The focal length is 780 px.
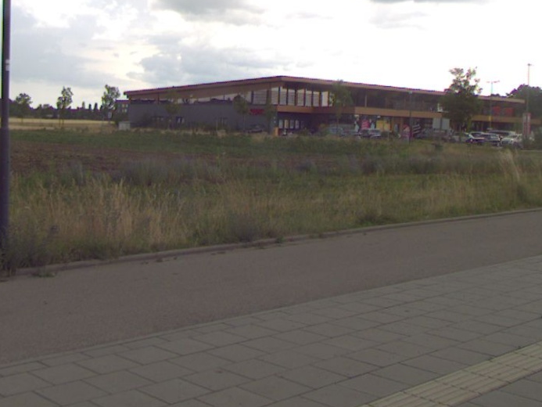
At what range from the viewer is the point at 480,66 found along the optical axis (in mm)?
71539

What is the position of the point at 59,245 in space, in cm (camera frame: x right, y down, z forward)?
(-214, 42, 769)

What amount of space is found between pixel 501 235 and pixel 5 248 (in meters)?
6.61

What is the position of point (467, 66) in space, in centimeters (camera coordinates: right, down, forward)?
(1722, -1185, 7197)

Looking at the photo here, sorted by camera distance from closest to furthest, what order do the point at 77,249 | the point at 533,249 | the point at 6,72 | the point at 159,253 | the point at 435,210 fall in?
the point at 6,72, the point at 77,249, the point at 159,253, the point at 533,249, the point at 435,210

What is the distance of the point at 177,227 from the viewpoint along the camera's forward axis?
10772 millimetres

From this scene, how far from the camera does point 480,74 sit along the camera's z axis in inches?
2792

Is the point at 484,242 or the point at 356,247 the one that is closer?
the point at 356,247

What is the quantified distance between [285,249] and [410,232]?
2.43m

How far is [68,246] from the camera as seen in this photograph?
775 centimetres

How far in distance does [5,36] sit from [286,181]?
1568 centimetres

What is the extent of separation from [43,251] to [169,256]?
55.5 inches

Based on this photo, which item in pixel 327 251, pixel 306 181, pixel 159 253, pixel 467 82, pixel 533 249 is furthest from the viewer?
pixel 467 82

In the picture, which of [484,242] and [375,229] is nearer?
[484,242]

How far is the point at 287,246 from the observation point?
9239 millimetres

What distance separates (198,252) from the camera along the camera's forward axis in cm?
856

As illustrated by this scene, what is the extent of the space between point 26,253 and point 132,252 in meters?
1.31

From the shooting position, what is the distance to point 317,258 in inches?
333

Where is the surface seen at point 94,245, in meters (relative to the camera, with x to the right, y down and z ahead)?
(-1.85, 0.43, 7.97)

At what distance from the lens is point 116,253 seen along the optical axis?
8.01 m

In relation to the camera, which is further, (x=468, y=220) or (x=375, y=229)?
(x=468, y=220)

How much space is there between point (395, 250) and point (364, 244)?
1.75ft

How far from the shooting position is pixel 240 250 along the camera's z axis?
8.89 meters
